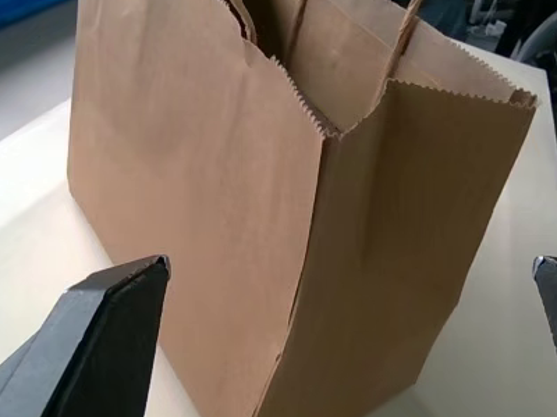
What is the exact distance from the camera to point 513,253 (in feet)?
1.17

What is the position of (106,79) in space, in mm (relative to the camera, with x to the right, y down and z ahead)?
(-78, -58, 258)

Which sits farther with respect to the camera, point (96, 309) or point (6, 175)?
point (6, 175)

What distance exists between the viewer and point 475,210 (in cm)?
19.0

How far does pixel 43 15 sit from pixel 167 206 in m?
0.35

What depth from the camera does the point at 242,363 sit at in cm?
18.9

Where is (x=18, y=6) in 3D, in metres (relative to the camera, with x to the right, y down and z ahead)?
(-0.216, -0.168, 0.478)

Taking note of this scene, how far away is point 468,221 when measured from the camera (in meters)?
0.19

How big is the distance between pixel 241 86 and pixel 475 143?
7.5 cm

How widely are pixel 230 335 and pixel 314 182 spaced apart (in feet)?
0.24

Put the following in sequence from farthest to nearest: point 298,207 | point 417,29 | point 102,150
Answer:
point 102,150 > point 417,29 > point 298,207

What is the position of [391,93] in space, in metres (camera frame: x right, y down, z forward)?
(0.030, -0.031, 0.147)

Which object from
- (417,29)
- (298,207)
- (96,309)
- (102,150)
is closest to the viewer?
(96,309)

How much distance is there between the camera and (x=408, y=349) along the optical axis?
0.747ft

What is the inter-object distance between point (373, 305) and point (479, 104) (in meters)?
0.07

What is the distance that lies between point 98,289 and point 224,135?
0.362ft

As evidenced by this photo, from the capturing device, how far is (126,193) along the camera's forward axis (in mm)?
258

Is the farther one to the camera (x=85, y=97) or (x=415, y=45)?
(x=85, y=97)

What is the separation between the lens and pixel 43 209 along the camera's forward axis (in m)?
0.31

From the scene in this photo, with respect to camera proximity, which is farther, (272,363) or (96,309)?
(272,363)

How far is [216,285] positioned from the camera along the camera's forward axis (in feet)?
0.65

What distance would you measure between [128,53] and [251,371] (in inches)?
5.55

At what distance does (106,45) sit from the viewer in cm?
25.2
